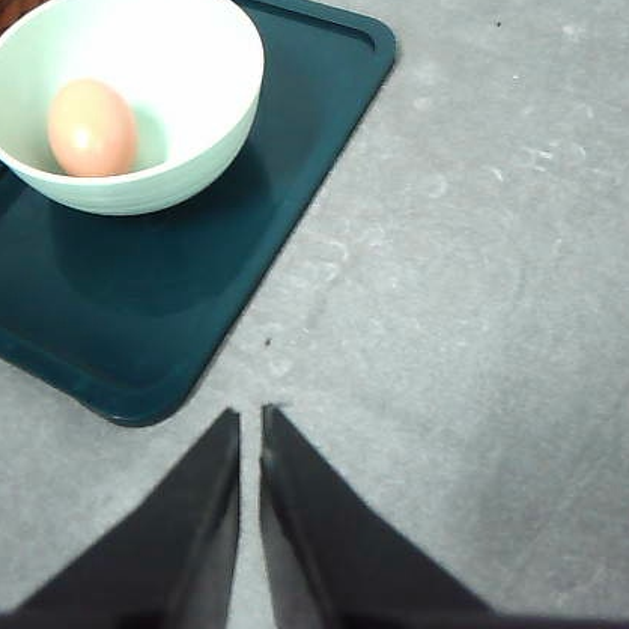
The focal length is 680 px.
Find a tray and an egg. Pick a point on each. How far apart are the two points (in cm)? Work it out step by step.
Tray: at (206, 283), depth: about 31.5 cm
Egg: at (91, 127), depth: about 31.4 cm
Difference across the image: about 9.0 cm
Depth difference = 31.5 - 31.4 = 0.1 cm
Total distance = sqrt(difference across the image^2 + depth difference^2) = sqrt(9.0^2 + 0.1^2) = 9.0 cm
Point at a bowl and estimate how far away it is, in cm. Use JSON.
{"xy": [191, 59], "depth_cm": 34.1}
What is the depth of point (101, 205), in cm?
28.4
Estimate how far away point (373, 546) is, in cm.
7.8
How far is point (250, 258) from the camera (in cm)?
31.9
